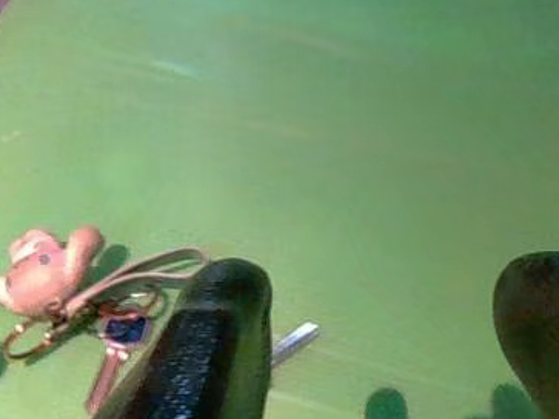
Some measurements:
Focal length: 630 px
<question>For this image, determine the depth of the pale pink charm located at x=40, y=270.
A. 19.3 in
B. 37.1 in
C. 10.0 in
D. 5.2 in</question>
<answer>C</answer>
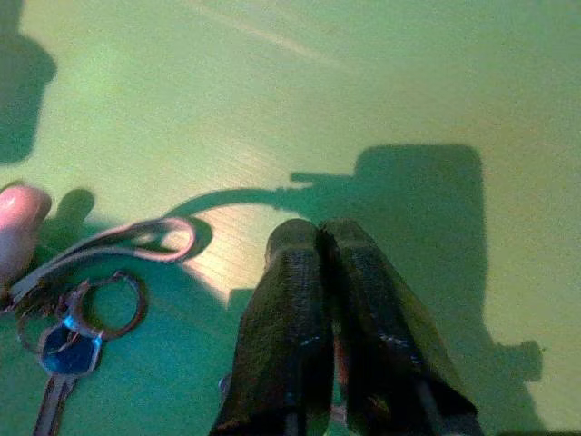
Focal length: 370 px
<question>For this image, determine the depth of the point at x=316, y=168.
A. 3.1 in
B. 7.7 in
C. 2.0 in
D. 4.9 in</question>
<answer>D</answer>
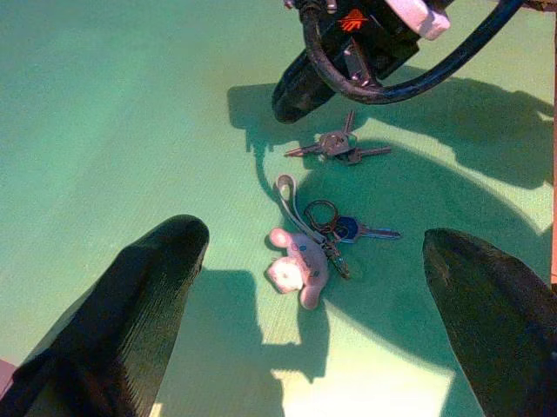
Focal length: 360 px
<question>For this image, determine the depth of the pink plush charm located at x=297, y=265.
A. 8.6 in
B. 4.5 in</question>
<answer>A</answer>
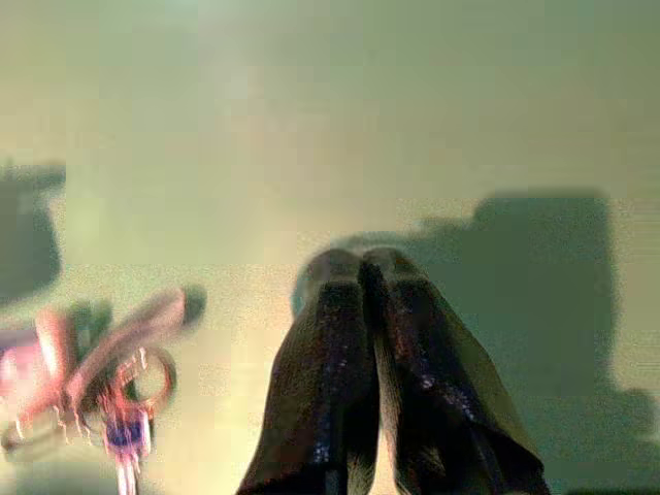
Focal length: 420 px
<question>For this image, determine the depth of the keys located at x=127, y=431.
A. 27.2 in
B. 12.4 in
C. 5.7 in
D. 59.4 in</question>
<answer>C</answer>
